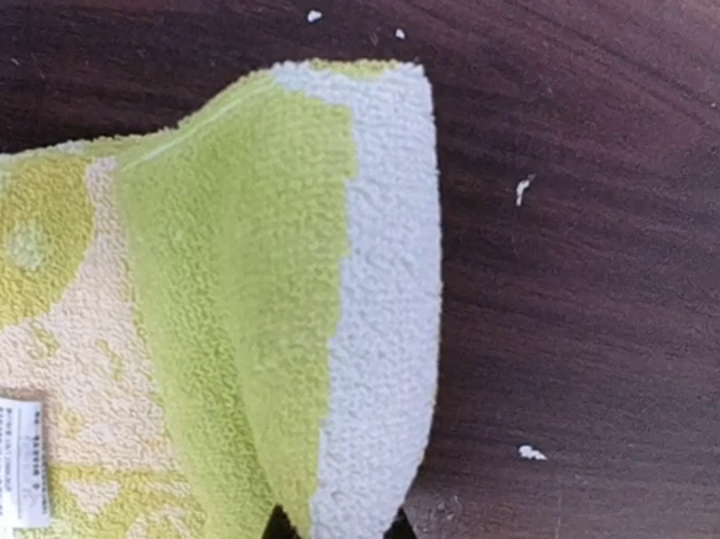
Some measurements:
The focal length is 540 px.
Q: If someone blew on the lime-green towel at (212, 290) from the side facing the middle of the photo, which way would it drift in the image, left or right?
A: Left.
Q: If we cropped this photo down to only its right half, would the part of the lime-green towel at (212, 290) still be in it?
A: No.
